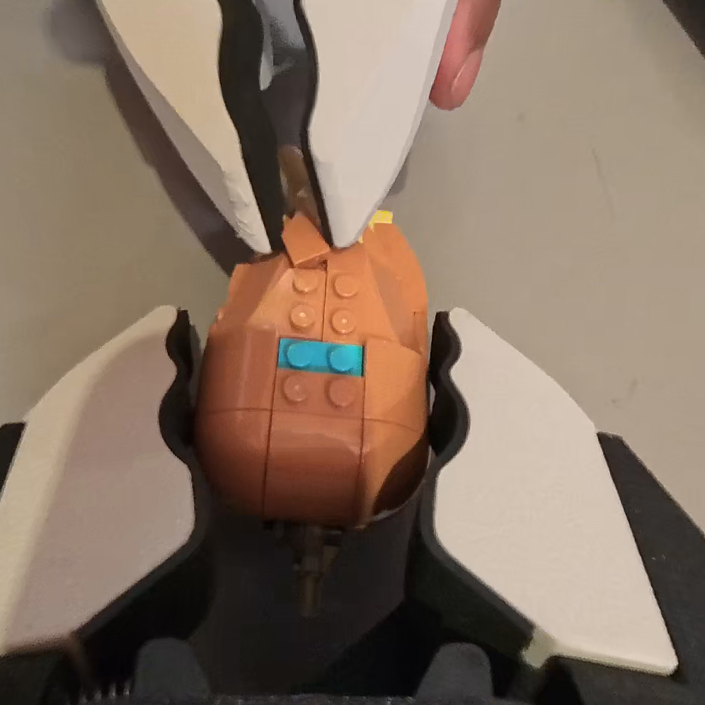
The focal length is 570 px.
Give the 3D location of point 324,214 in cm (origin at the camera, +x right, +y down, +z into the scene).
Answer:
(-0.6, -2.7, 10.9)

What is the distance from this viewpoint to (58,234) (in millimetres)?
170

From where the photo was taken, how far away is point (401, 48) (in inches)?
3.69

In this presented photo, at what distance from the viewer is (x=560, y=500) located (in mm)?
82

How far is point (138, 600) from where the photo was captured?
64mm

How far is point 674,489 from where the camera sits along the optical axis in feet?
0.535

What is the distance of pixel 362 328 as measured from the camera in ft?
0.369

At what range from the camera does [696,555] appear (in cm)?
7.6

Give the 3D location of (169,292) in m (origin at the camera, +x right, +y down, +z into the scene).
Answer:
(-0.056, -0.018, 0.168)

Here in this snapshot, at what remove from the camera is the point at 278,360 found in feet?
0.347

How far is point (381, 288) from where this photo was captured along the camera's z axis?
0.118 m
